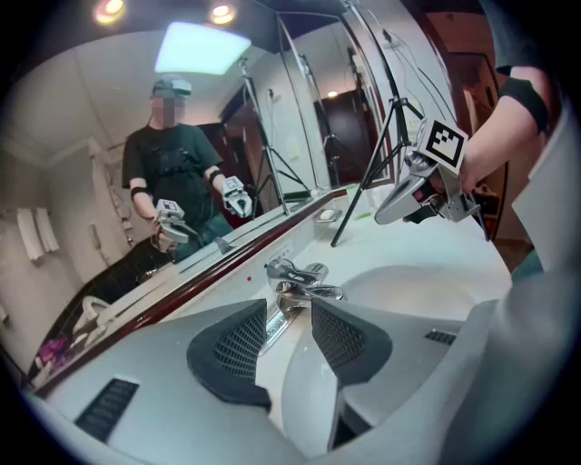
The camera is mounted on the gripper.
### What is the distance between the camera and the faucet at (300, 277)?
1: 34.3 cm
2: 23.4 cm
2: 23.4 cm

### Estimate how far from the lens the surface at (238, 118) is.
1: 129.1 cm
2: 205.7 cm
1: 129.1 cm

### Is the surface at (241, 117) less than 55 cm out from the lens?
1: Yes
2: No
2: No

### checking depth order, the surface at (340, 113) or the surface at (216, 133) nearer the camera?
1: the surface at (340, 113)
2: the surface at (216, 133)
1: the surface at (340, 113)

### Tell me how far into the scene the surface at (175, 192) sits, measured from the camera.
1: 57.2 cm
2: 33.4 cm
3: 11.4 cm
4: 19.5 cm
1: 57.2 cm

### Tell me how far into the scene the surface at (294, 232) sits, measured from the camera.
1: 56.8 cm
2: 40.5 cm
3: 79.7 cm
2: 40.5 cm

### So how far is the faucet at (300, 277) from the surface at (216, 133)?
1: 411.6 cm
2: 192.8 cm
2: 192.8 cm

